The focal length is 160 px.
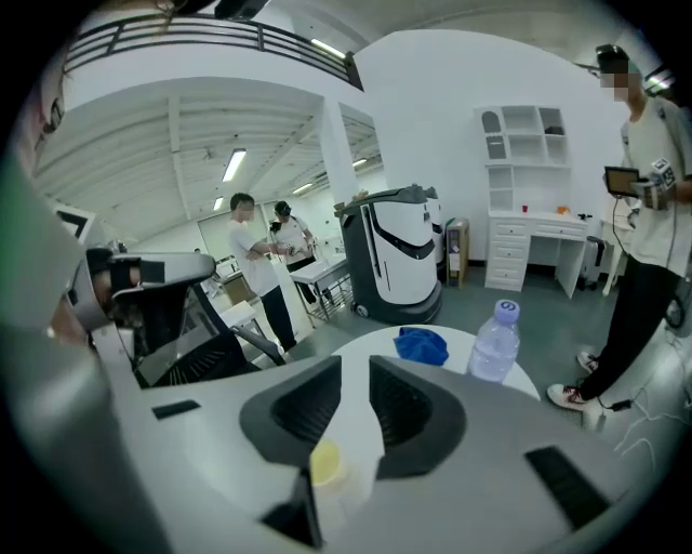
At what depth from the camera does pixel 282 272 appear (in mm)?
3616

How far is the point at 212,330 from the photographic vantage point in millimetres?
556

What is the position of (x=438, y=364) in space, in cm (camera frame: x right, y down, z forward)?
(17.2, 18.0, 28.3)

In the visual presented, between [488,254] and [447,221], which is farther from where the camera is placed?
[447,221]

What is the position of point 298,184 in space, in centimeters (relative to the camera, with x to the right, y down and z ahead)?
(-179.1, -297.9, 481.3)

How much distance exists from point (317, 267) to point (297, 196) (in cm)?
559.5

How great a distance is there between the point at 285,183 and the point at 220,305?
166.36 inches

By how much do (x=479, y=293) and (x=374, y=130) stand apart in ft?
11.676

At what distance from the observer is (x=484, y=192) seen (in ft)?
4.663

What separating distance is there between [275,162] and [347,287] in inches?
115.91

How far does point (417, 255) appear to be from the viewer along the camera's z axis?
1.058m

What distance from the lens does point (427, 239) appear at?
1.107 meters

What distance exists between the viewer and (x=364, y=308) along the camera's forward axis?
147.1cm

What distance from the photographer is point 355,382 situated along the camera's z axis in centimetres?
31.7

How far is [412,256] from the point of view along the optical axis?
105.2 cm

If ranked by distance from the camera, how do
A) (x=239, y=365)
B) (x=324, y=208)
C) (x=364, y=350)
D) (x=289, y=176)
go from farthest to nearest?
1. (x=324, y=208)
2. (x=289, y=176)
3. (x=239, y=365)
4. (x=364, y=350)
